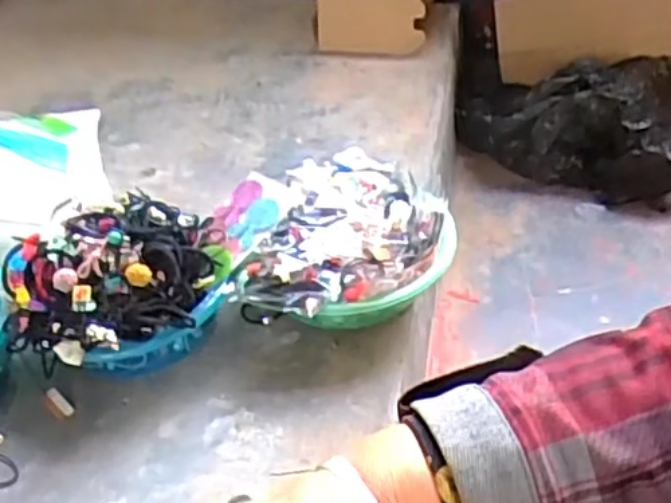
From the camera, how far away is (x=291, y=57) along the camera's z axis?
56.26 inches

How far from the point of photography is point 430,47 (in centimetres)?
140.3

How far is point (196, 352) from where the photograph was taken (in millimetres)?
845

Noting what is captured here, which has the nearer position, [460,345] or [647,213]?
[460,345]

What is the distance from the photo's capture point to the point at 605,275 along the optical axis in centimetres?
118.5

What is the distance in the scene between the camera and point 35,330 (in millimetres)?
772

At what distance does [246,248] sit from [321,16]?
27.27 inches

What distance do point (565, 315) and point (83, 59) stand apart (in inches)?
41.05

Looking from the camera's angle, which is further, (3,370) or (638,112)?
(638,112)

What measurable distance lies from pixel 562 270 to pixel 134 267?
2.283 feet

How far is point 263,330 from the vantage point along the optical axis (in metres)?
0.872

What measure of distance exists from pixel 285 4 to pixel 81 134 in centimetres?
67.7

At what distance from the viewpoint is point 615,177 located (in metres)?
1.289

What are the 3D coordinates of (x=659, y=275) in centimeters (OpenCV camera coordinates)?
(48.3, 3.7, 116.4)

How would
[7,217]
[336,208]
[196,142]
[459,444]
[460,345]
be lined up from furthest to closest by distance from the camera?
[196,142], [460,345], [7,217], [336,208], [459,444]

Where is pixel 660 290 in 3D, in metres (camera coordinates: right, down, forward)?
(0.474, 0.057, 1.137)

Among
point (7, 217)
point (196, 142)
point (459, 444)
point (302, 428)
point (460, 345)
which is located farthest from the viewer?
point (196, 142)

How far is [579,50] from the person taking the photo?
5.071ft

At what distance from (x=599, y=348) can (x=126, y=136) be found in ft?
3.502

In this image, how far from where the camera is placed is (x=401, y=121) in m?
1.216

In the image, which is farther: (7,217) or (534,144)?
(534,144)

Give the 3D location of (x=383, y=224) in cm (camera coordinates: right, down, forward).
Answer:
(4.9, -2.6, 81.2)

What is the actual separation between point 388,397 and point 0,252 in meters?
0.489
